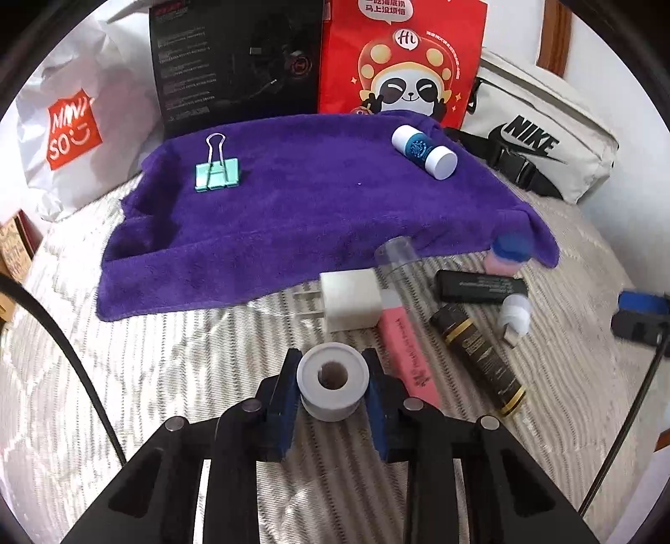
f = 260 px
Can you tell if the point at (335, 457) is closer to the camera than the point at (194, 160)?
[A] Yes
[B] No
A
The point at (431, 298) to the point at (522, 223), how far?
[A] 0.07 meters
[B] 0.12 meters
B
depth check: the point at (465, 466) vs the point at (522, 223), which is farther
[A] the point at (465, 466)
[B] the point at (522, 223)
B
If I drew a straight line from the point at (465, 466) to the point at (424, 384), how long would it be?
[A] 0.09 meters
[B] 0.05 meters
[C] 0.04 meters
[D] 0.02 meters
B
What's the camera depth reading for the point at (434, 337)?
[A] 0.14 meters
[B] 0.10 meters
A
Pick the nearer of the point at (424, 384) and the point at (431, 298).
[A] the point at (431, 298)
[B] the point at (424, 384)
B
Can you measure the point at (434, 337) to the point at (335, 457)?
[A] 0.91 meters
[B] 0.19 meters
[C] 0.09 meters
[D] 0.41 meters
C
